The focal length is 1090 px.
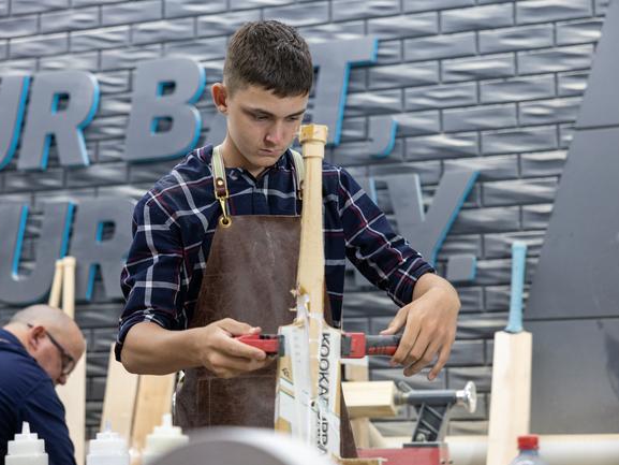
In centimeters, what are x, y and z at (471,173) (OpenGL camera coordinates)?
(63, 23, -422)

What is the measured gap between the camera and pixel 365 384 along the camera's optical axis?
121 inches

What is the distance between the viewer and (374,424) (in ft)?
14.2

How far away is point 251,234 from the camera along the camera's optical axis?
177cm

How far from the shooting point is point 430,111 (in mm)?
4373

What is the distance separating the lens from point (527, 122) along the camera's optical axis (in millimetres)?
4207

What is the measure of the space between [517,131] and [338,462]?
3.06m

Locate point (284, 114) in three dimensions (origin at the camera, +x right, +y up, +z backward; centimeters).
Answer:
(-4, 18, -169)

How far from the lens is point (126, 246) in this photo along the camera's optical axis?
15.3ft

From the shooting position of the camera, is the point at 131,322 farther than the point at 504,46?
No

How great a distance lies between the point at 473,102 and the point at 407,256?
8.48 feet

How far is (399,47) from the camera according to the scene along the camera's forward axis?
4448 mm

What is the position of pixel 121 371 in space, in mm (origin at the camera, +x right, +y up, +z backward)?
(-769, -567, -4484)

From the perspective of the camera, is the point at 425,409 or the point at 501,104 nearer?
the point at 425,409

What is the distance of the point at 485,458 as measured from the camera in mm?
3710

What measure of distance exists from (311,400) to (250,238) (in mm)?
480

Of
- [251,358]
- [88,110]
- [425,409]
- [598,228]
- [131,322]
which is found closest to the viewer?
[251,358]

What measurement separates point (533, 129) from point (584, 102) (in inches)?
8.3

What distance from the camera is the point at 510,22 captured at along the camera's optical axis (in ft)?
14.1

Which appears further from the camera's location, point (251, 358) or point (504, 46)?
point (504, 46)

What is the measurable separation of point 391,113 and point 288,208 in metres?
2.64

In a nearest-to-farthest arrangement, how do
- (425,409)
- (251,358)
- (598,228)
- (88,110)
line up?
(251,358)
(425,409)
(598,228)
(88,110)

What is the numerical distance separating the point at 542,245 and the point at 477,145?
0.47 meters
